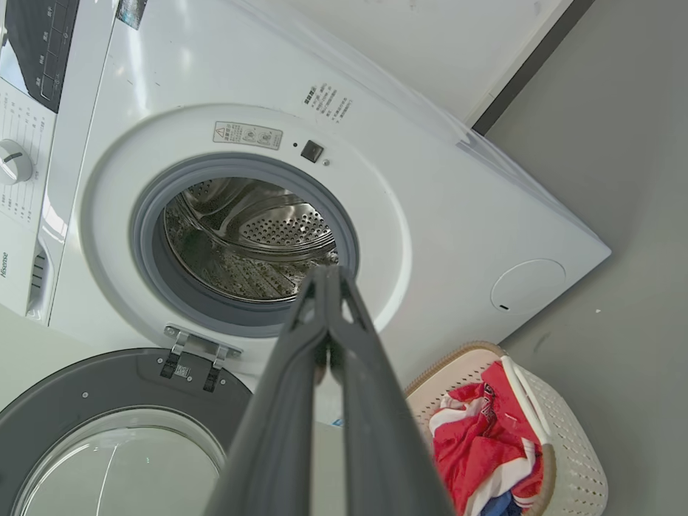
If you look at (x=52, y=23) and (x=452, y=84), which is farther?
(x=452, y=84)

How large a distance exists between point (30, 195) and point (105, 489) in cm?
41.8

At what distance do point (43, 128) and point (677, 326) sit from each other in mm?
813

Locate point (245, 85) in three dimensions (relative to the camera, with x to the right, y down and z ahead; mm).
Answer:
(-106, -185, 382)

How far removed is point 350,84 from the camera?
0.387 metres

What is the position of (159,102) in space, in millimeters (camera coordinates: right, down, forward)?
(-204, -172, 388)

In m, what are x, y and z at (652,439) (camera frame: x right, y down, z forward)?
(0.366, 0.216, 0.438)

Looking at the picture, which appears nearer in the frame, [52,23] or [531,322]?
[52,23]

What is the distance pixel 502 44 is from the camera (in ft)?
2.949

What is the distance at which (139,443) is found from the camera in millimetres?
512

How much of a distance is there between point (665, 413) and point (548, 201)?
290mm

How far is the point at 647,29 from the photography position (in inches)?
26.92

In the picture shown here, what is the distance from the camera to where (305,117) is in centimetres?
40.4

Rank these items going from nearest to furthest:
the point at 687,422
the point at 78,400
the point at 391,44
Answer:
1. the point at 687,422
2. the point at 78,400
3. the point at 391,44

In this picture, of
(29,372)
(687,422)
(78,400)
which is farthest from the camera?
(29,372)

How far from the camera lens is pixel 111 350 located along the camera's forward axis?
622 mm

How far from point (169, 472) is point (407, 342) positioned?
423 millimetres

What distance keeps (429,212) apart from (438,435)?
14.00 inches

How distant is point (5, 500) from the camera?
0.433 m

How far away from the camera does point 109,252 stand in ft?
1.709

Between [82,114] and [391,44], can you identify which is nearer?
[82,114]

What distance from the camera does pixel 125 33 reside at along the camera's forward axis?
348mm

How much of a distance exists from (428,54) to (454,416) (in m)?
0.825
